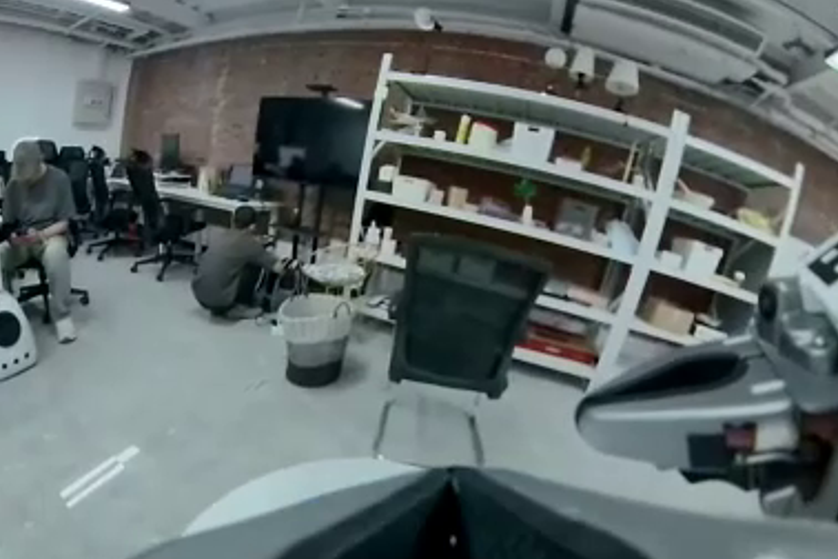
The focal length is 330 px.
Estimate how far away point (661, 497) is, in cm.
132.9
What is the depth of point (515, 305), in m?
1.15
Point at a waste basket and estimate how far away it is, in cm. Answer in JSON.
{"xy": [311, 342], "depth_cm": 160.1}
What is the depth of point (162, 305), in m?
2.09
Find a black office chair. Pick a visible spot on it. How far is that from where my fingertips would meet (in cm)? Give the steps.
Where the fingertips would meet: pixel (461, 455), depth ≈ 11.0 cm
Black office chair: pixel (460, 324), depth ≈ 119.6 cm
Forward = object depth - fingertip depth = 119.6 - 11.0 = 108.6 cm
Right of the fingertips ≈ 6.9 cm
Down from the fingertips ≈ 2.9 cm
Total distance = √(forward² + right² + down²) = √(108.6² + 6.9² + 2.9²) = 108.9 cm
